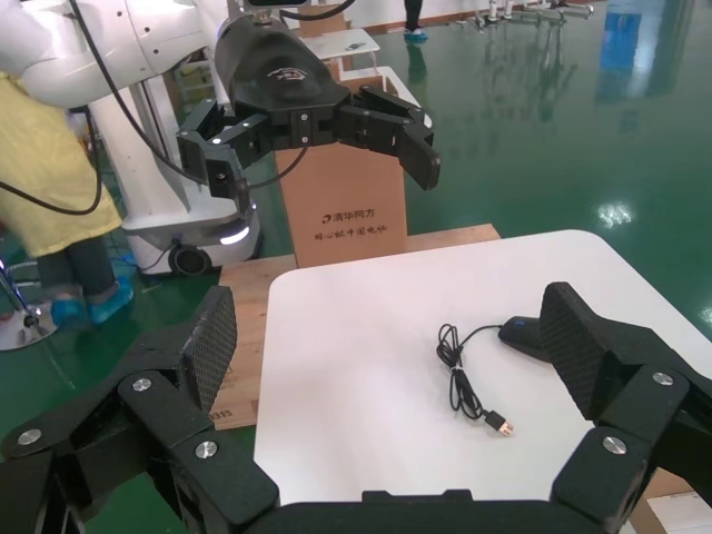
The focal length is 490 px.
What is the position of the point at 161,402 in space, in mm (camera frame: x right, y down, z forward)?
(-37, 26, 93)

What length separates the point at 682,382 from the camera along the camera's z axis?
0.314 feet

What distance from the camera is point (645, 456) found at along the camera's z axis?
77 millimetres

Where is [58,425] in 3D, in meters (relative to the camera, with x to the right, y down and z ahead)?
(-0.056, 0.030, 0.091)

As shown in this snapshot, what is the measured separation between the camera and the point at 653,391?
0.305 feet

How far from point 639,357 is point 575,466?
0.045 meters

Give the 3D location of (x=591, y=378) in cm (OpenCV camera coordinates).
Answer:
(5.8, 2.7, 11.7)

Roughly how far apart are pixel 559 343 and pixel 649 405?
0.048m

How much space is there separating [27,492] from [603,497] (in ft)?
0.288

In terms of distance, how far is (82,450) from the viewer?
8.9 centimetres

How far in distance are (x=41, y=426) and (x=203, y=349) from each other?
39mm

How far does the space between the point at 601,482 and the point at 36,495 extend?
0.286ft

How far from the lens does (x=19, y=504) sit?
7.3 cm

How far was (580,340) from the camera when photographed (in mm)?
123

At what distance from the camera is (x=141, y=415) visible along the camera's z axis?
90mm

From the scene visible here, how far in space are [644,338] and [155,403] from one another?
11.0 centimetres

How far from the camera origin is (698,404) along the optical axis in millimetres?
97

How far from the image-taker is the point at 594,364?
11.5 centimetres
